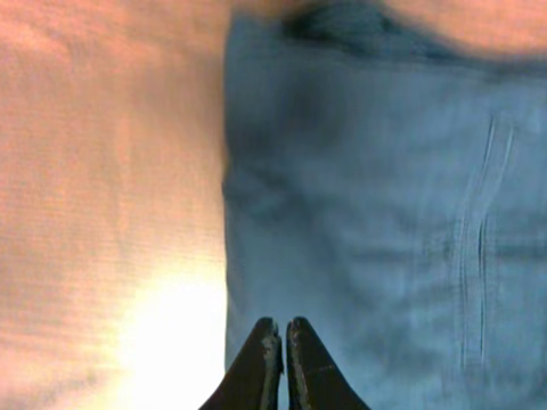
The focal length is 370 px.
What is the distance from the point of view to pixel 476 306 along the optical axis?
23.1 cm

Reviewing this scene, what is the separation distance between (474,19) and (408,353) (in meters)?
0.219

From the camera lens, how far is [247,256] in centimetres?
22.2

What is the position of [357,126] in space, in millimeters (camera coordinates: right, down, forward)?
(52, -48, 227)

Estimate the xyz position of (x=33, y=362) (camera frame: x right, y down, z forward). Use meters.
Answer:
(-0.139, 0.091, 0.216)

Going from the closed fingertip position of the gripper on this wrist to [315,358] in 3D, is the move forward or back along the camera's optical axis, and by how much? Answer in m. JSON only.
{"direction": "back", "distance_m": 0.024}

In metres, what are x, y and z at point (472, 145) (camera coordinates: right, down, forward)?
(0.128, -0.038, 0.232)

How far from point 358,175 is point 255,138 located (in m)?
0.066

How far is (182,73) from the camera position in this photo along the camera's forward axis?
0.730 feet

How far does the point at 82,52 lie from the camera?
0.717 ft

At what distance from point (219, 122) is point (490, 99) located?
0.175 metres

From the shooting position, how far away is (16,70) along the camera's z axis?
0.216 m

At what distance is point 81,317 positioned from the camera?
21.8 centimetres

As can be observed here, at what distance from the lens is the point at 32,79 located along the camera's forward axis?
21.7 cm

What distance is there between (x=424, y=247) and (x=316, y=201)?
74 millimetres

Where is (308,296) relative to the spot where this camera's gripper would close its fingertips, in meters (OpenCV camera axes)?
(0.020, 0.022, 0.130)

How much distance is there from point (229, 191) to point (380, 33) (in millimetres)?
137

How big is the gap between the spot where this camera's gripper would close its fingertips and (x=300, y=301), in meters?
0.132

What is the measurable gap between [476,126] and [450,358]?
14.9cm

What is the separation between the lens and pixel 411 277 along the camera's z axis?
0.747ft

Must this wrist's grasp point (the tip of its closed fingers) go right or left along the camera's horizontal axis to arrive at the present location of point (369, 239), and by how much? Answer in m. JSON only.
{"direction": "right", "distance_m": 0.058}

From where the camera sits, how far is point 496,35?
0.237 metres
